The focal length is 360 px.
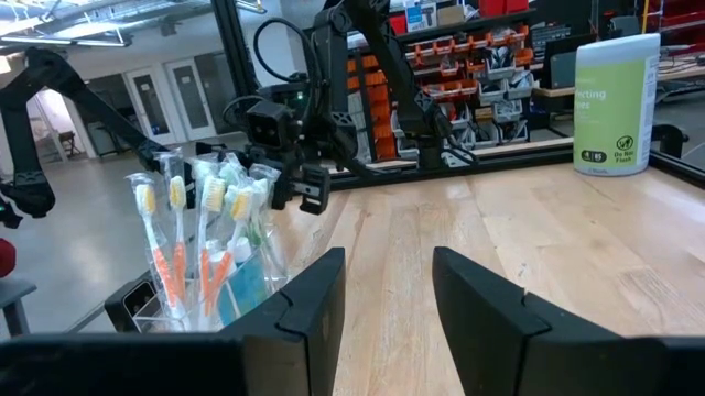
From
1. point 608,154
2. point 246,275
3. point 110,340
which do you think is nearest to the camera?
point 110,340

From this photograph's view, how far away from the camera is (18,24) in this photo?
4.141m

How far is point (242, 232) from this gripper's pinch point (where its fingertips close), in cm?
27.5

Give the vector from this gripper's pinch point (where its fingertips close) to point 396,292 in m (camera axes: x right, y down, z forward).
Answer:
(0.038, 0.087, 0.296)

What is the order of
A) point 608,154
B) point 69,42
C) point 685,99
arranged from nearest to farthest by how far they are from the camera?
point 608,154 → point 685,99 → point 69,42

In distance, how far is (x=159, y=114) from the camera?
4.696 metres

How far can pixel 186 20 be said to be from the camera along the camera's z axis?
4486mm

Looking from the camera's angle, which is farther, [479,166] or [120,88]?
[120,88]

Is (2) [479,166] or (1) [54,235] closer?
(2) [479,166]

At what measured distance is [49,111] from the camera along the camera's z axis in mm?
4461

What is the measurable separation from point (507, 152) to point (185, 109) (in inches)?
191.04

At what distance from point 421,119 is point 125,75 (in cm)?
517.4

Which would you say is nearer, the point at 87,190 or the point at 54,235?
the point at 54,235

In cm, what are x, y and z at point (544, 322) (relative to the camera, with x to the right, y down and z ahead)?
(3.3, 2.1, 6.1)

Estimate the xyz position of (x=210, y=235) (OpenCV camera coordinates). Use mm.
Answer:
(-138, 35, 342)

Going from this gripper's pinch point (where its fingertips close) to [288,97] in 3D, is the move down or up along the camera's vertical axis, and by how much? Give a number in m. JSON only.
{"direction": "up", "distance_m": 0.154}

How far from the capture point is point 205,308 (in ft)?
1.074

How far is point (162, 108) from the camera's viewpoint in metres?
4.686

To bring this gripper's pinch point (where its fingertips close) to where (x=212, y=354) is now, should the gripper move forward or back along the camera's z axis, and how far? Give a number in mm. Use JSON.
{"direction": "back", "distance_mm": 74}

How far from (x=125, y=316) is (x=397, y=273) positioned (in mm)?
317

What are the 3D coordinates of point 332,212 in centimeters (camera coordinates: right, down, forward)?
(-4.0, 2.5, 66.6)

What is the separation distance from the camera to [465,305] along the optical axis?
0.081 metres

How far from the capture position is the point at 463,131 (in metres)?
2.191

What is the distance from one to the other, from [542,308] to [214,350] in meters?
0.059

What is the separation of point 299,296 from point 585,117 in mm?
667

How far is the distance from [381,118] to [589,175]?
6.811ft

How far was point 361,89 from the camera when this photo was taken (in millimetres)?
2574
